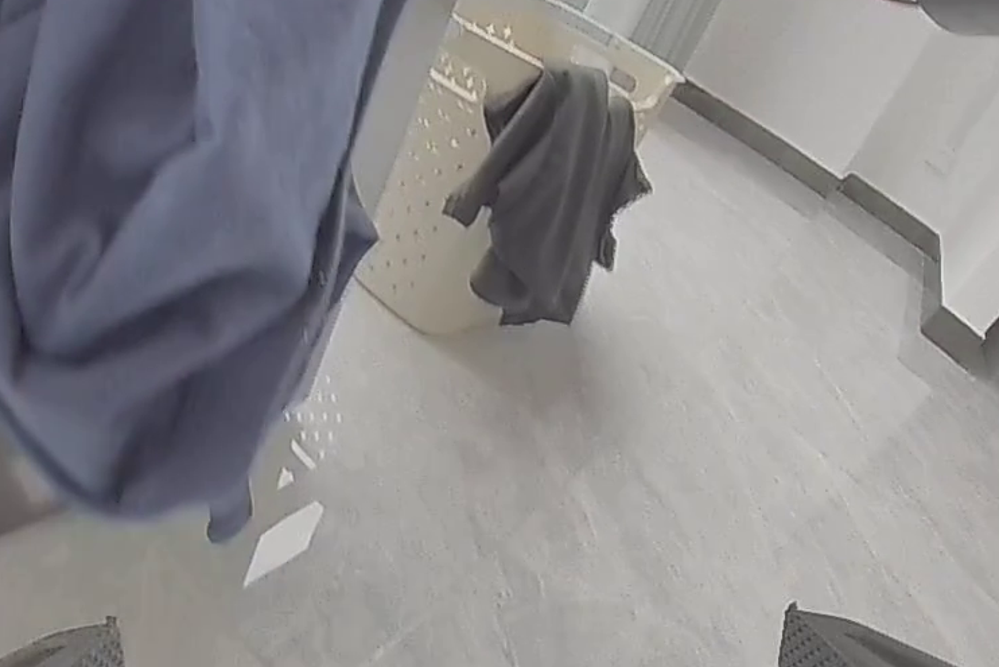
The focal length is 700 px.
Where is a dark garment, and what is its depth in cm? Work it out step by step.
Location: (545, 190)
Opposite edges: (499, 319), (595, 68)
Size in the image = √((595 - 499)² + (319 - 68)²) = 269 px
Physical size ≈ 26.3 cm
Distance = focal length · physical size / size in the image = 700 · 26.3 / 269 = 68.4 cm
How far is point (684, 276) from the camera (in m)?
1.253
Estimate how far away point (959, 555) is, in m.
0.860
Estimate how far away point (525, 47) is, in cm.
97.9
